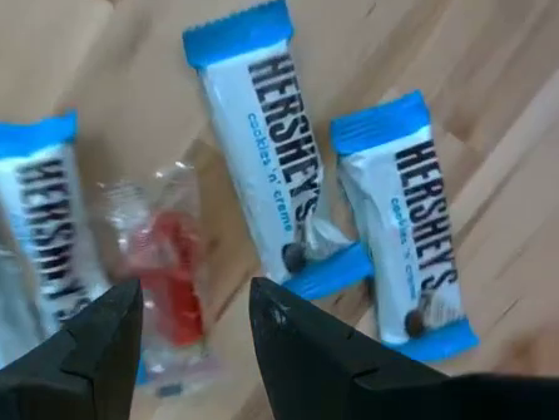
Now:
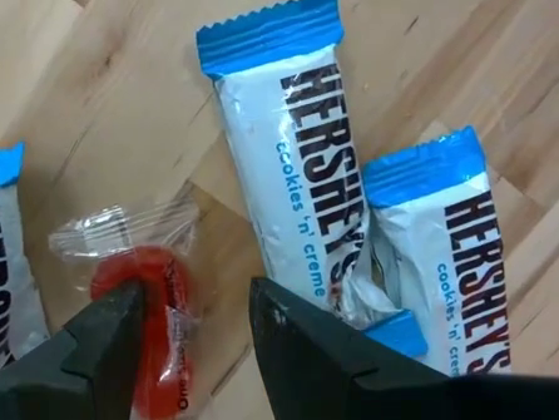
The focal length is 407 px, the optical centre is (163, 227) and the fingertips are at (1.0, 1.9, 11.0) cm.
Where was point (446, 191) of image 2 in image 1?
[397, 140]
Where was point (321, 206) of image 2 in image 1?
[284, 160]
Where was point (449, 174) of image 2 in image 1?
[399, 128]
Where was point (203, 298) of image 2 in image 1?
[209, 233]
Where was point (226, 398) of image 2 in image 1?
[229, 322]
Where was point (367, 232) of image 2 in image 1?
[323, 181]
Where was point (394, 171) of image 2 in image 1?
[356, 126]
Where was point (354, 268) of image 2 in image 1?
[314, 211]
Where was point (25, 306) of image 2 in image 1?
[84, 239]
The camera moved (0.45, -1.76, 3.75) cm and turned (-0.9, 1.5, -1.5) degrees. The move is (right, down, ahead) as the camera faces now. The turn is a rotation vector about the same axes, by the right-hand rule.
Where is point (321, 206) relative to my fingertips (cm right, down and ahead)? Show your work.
In image 1: (284, 160)
Lens distortion: small
Corrected for the turn = (284, 160) rotated by (0.9, -1.5, 1.5) degrees = (275, 157)
Shift in y = 157 − 206 = -49 px
Pixels from centre = 157 − 227 = -70 px
Depth = (focal length × move down − pixels from centre × move ahead) / shift = (407 × (-1.76) − (-70) × 3.75) / (-49) = (-716.32 − (-262.5)) / (-49) = -453.82 / (-49) = 9.3 cm
Right of the camera = (x − centre x) × depth / focal length = (321 − 163) × 9.3 / 407 = 3.6 cm
Down from the camera = (y − centre y) × depth / focal length = (206 − 227) × 9.3 / 407 = -0.5 cm
From the fingertips = (right, down, depth) − fingertips = (3.6, -0.5, 9.3) − (1.0, 1.9, 11.0) = (2.6, -2.4, -1.7) cm
Between the fingers? no
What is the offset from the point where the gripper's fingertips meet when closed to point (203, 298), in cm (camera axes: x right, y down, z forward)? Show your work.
In image 1: (209, 233)
Lens distortion: small
Corrected for the turn = (209, 233) rotated by (0.9, -1.5, 1.5) degrees = (198, 228)
Shift in y = 228 − 298 = -70 px
Pixels from centre = 228 − 227 = 1 px
Depth = (focal length × move down − pixels from centre × move ahead) / shift = (407 × (-1.76) − 1 × 3.75) / (-70) = (-716.32 − 3.75) / (-70) = -720.07 / (-70) = 10.3 cm
Right of the camera = (x − centre x) × depth / focal length = (203 − 163) × 10.3 / 407 = 1.0 cm
Down from the camera = (y − centre y) × depth / focal length = (298 − 227) × 10.3 / 407 = 1.8 cm
From the fingertips = (right, down, depth) − fingertips = (1.0, 1.8, 10.3) − (1.0, 1.9, 11.0) = (0.0, -0.1, -0.7) cm
Between the fingers? yes
